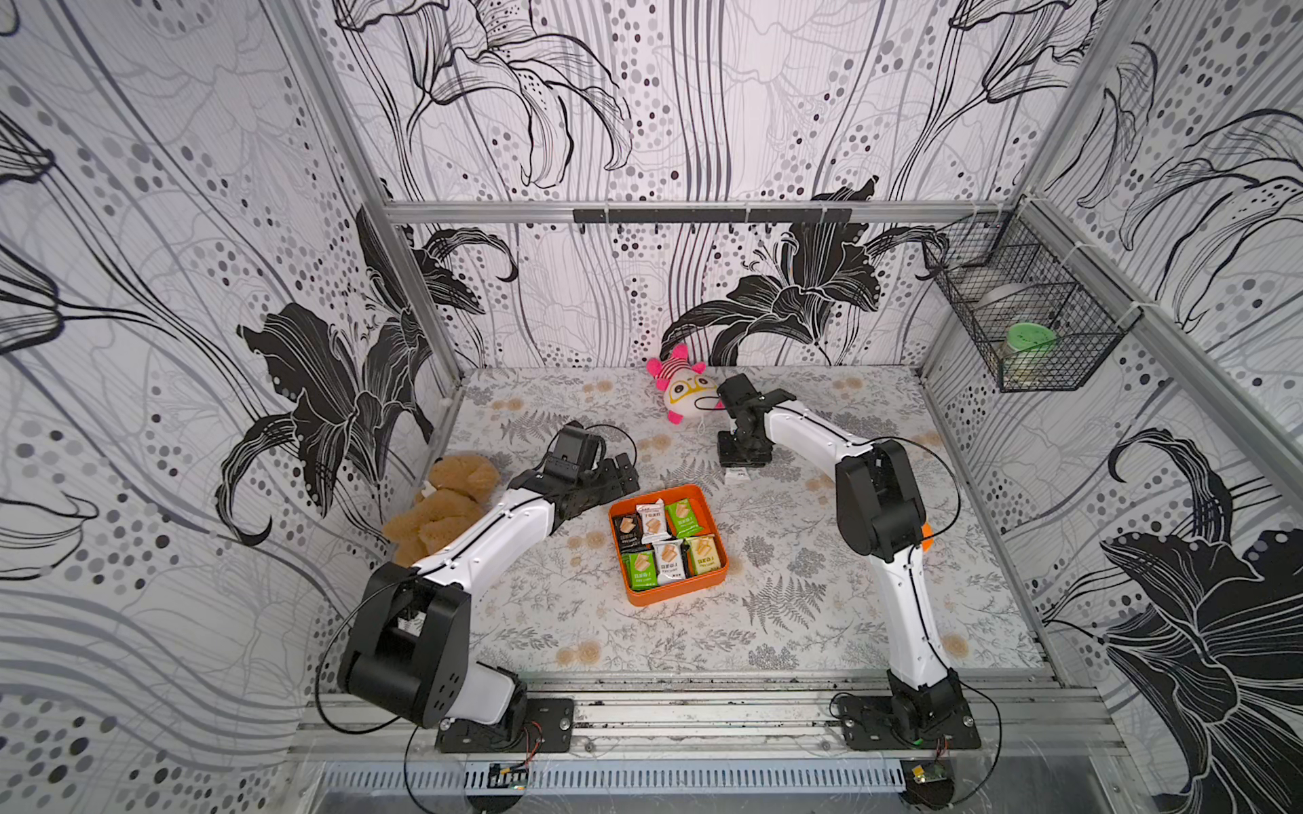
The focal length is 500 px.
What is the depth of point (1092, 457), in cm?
79.4
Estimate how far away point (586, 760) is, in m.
0.726
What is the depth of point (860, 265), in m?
1.059
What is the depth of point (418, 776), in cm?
72.0
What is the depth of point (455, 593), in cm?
44.3
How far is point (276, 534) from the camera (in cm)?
71.6
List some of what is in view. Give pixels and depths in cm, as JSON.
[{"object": "black wire basket", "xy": [1041, 314], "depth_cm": 82.6}, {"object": "tan teddy bear plush", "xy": [459, 483], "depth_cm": 93.0}, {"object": "green lidded cup", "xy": [1027, 349], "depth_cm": 73.2}, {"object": "white slotted cable duct", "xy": [335, 777], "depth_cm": 72.3}, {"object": "aluminium corner frame post", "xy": [401, 258], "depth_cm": 99.5}]
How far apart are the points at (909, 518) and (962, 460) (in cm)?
62.2
